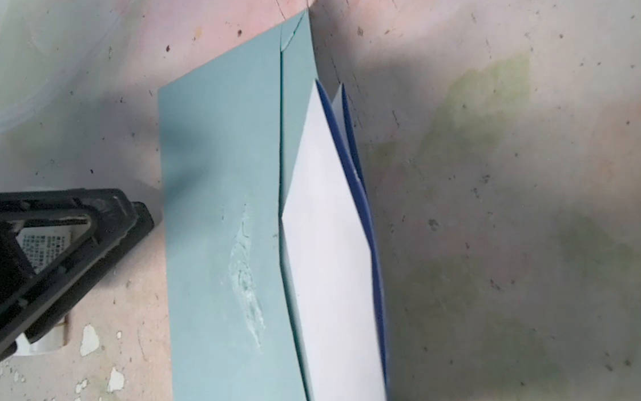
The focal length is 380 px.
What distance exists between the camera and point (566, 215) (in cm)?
11.8

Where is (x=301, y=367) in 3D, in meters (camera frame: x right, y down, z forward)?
(-0.007, 0.070, 0.171)

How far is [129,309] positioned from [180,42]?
0.490 ft

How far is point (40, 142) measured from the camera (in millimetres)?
330

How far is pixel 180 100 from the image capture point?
0.24 metres

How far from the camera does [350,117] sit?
172 millimetres

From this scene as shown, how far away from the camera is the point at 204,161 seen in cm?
22.3

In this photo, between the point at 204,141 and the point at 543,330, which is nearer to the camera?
the point at 543,330

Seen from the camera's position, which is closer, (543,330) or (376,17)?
(543,330)

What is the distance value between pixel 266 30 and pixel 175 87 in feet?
0.23

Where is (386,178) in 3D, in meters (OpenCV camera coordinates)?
(0.028, -0.008, 0.158)

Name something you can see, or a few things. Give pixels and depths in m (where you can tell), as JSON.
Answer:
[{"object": "letter", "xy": [329, 280]}, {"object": "envelope", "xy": [222, 223], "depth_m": 0.208}]

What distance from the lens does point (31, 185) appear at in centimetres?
33.0

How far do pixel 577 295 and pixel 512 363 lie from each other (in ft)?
0.10

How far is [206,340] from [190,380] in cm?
2.3

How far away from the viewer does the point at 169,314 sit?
8.84 inches

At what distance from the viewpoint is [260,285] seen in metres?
0.19

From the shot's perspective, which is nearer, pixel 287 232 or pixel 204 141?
pixel 287 232
